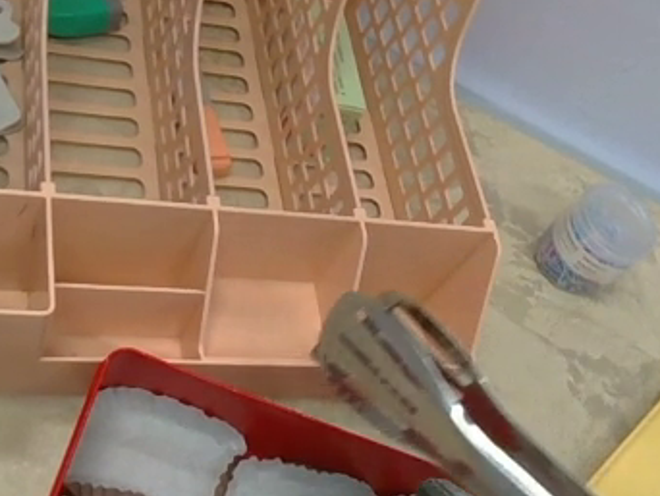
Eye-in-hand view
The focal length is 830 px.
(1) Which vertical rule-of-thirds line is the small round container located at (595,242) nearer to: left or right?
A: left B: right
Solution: B
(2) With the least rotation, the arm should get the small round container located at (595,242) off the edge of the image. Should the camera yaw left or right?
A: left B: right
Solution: A
